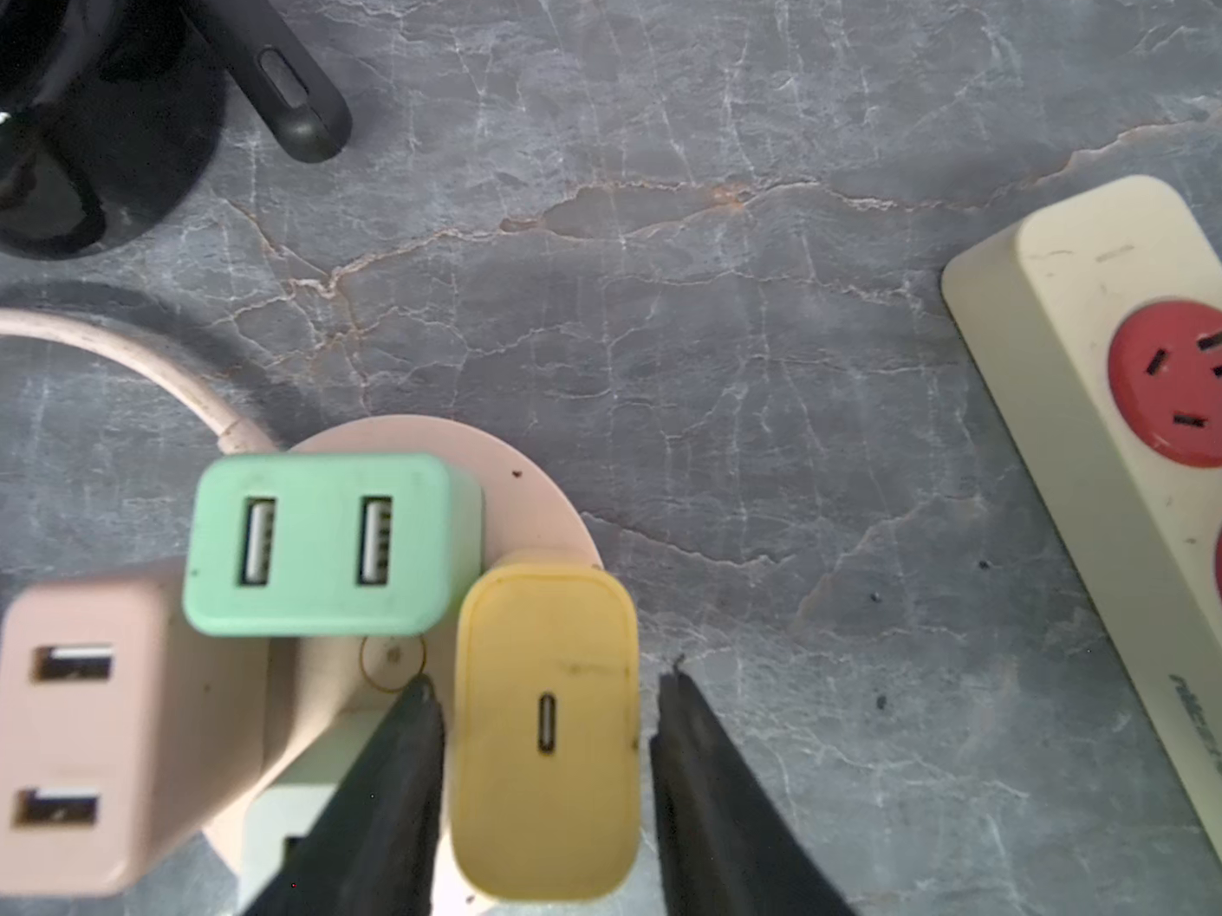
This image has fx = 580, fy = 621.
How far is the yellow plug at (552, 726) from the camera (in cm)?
8.2
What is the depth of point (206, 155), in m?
0.183
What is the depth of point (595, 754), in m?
0.081
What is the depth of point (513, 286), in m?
0.175
